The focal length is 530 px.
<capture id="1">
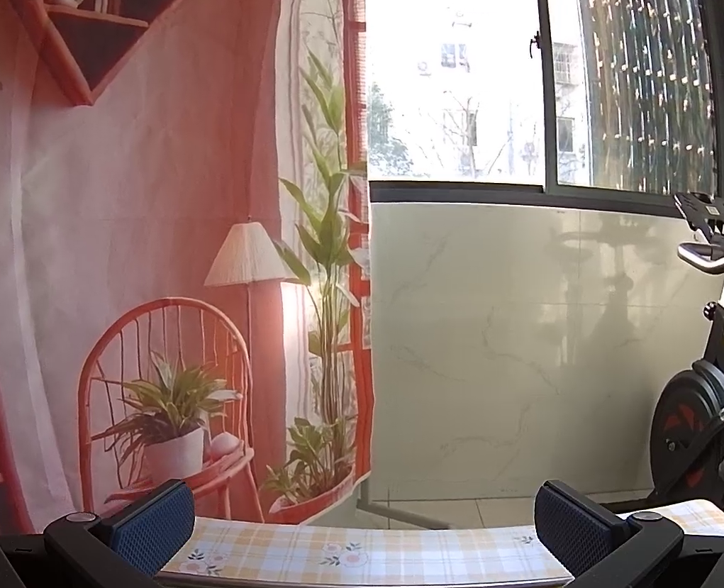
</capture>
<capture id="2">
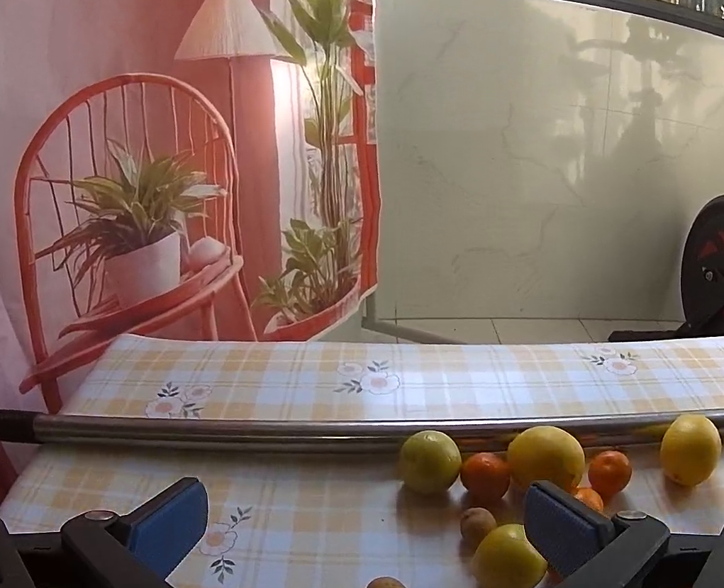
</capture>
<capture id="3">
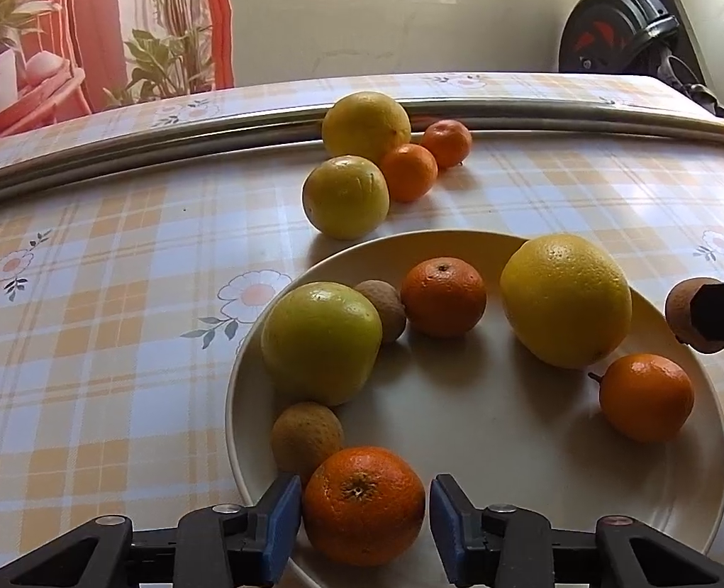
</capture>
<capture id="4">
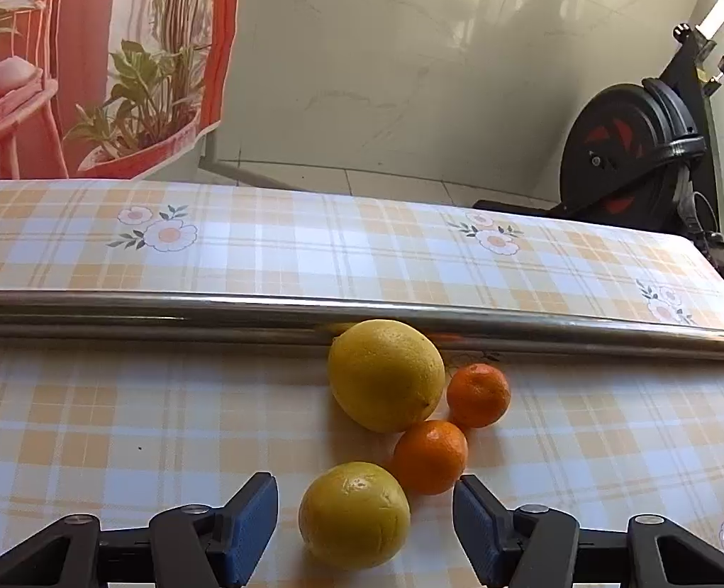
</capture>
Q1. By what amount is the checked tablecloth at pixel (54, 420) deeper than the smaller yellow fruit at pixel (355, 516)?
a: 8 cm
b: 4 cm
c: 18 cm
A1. b

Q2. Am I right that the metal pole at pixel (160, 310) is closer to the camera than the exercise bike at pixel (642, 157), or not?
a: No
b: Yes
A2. b

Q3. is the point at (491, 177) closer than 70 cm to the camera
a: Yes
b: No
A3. b

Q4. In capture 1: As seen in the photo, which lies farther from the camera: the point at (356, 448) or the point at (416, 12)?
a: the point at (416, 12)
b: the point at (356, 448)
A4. a

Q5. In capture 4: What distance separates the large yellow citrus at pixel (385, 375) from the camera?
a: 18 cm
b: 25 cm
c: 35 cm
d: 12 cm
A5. b

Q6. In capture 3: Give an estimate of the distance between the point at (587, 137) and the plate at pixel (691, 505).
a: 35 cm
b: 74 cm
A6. a

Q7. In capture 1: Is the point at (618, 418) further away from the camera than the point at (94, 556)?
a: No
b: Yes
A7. b

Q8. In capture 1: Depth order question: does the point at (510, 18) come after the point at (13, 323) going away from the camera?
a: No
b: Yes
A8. b

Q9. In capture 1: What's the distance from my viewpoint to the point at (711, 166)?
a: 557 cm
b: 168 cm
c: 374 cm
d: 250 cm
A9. b

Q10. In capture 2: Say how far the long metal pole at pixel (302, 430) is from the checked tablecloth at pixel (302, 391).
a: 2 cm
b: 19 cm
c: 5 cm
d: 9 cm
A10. d

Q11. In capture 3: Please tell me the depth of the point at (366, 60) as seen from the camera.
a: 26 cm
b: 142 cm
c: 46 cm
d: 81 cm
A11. b

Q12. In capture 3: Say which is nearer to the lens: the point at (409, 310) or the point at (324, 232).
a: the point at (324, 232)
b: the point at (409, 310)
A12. b

